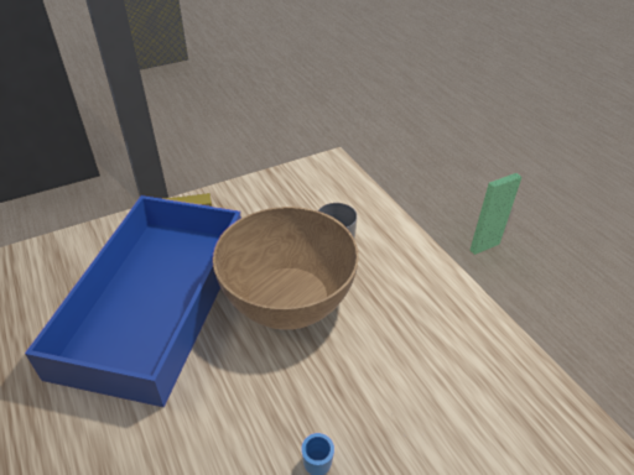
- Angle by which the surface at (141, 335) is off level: 0 deg
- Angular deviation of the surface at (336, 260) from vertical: 27 deg
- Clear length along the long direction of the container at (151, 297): 32.8 cm
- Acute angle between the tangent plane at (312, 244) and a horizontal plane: 64 deg
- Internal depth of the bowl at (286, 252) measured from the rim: 9.8 cm
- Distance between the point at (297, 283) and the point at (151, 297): 23.4 cm
